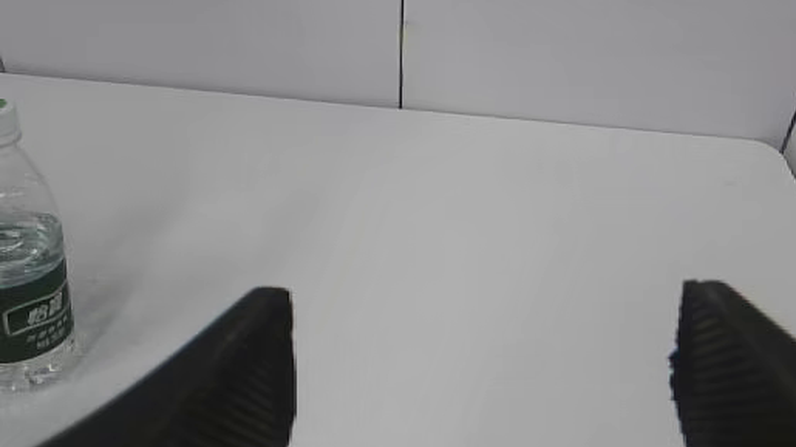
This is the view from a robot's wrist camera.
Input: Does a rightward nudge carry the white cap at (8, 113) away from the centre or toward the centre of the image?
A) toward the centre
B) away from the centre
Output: A)
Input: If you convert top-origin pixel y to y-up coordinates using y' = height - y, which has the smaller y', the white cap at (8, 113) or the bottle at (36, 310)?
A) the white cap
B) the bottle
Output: B)
